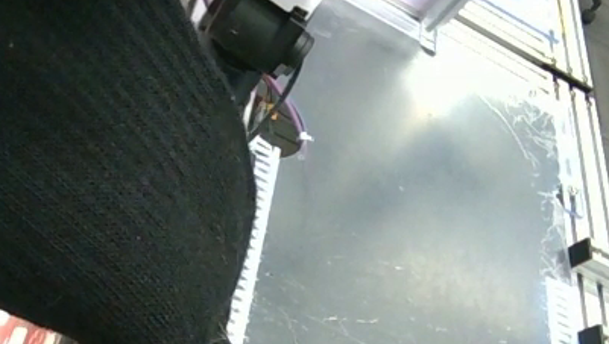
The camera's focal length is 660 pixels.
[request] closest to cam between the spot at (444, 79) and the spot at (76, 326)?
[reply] The spot at (76, 326).
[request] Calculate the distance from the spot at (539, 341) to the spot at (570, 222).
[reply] Estimated: 20.1 cm.
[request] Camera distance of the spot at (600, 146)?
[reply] It's roughly 99.7 cm from the lens.
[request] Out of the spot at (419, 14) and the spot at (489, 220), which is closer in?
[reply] It's the spot at (489, 220).
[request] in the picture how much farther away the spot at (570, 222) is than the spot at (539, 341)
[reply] 14.7 cm more distance.
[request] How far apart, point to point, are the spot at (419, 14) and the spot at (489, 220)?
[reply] Around 30.6 cm.
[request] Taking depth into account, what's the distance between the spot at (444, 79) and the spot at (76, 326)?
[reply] That's roughly 84.0 cm.
